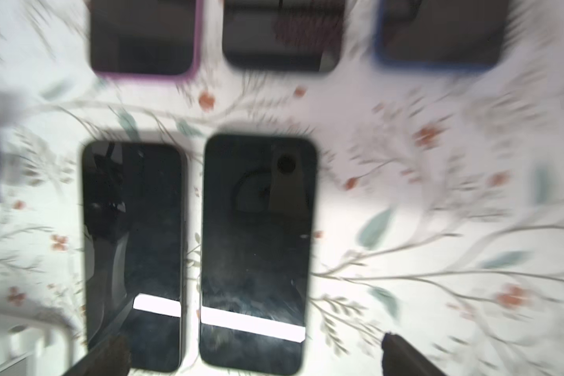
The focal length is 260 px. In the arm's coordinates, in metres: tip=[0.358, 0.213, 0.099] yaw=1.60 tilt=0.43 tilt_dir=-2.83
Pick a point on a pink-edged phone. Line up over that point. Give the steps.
Pink-edged phone: pixel (144, 4)
Where the gripper would land: (267, 277)
Gap right in the picture ≈ -0.073 m
Gap up in the picture ≈ 0.156 m
Picture right, in the arm's axes = (cos(yaw), sin(yaw)) = (cos(1.60), sin(1.60)) = (-0.029, 1.000)
Picture up, in the arm's axes = (-sin(yaw), cos(yaw)) = (-1.000, -0.029)
Move = gap right × picture right + gap up × picture up = -0.073 × (-0.029, 1.000) + 0.156 × (-1.000, -0.029) = (-0.154, -0.078) m
Target = tip + move = (0.358, 0.213) + (-0.154, -0.078) = (0.204, 0.135) m
Length of the move = √((-0.154)² + (-0.078)²) = 0.173 m
Lined up before the move (within 0.02 m)? 0.173 ≥ 0.02, so no
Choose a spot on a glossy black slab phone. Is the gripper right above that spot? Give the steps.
Glossy black slab phone: pixel (285, 7)
Where the gripper would land: (267, 277)
Gap right in the picture ≈ 0.011 m
Gap up in the picture ≈ 0.152 m
Picture right, in the arm's axes = (cos(yaw), sin(yaw)) = (cos(1.60), sin(1.60)) = (-0.029, 1.000)
Picture up, in the arm's axes = (-sin(yaw), cos(yaw)) = (-1.000, -0.029)
Move = gap right × picture right + gap up × picture up = 0.011 × (-0.029, 1.000) + 0.152 × (-1.000, -0.029) = (-0.152, 0.007) m
Target = tip + move = (0.358, 0.213) + (-0.152, 0.007) = (0.206, 0.220) m
Length of the move = √((-0.152)² + 0.007²) = 0.152 m
Lined up (within 0.02 m)? 0.152 ≥ 0.02, so no
